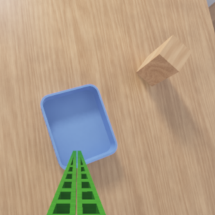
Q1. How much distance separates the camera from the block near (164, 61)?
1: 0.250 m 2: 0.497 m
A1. 1

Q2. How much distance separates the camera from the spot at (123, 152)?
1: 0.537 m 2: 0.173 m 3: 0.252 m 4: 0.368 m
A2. 3

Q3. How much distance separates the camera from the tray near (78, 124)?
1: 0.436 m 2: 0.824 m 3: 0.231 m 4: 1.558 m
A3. 3

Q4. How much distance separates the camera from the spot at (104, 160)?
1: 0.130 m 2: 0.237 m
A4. 2

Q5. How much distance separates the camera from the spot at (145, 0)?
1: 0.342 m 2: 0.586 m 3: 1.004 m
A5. 1

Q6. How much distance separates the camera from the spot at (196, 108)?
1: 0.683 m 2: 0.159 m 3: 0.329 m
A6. 3

